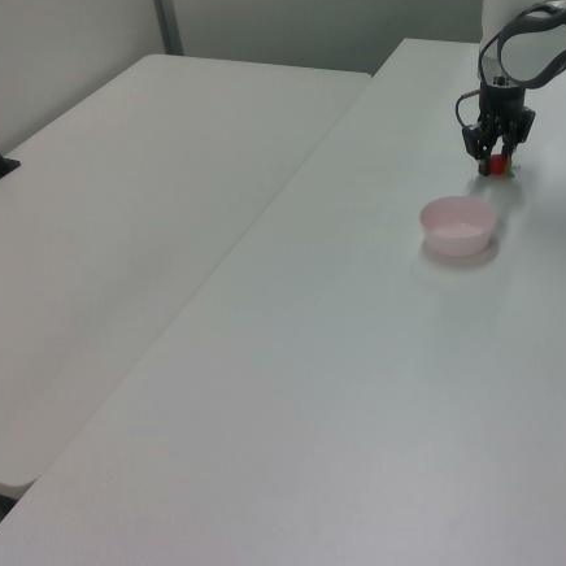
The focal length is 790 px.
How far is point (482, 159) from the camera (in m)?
1.361
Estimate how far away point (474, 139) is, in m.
1.316
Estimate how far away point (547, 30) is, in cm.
107.0
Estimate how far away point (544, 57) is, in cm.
108.4
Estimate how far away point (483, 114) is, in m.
1.310
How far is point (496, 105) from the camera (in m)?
1.283
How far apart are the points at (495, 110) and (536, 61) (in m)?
0.204
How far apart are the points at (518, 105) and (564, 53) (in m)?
0.219
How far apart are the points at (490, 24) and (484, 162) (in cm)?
25.5
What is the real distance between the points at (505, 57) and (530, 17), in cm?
6.3
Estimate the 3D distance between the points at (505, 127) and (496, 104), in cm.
7.0
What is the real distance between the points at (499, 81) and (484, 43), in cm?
6.2
